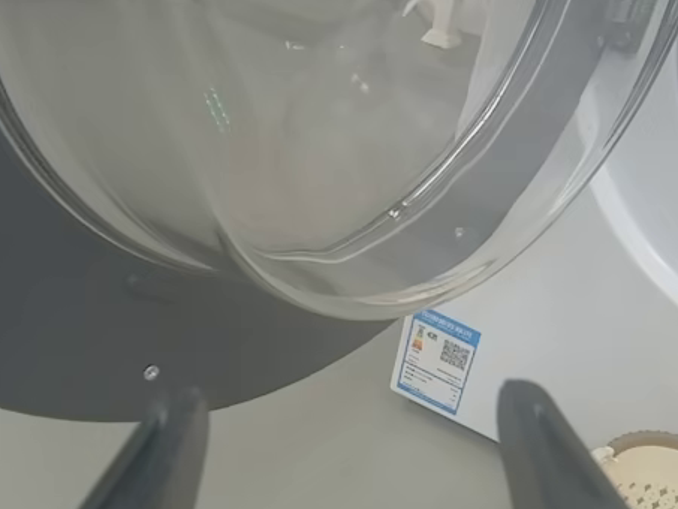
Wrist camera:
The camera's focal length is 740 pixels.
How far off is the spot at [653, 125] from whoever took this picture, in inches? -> 19.6 in.
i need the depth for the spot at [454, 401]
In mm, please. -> 688 mm.
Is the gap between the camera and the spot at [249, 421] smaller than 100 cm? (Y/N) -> Y.
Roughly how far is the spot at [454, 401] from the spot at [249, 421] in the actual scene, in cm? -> 19.4 cm.
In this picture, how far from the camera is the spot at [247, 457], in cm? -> 65.5 cm.
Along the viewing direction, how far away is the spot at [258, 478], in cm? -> 63.9 cm.
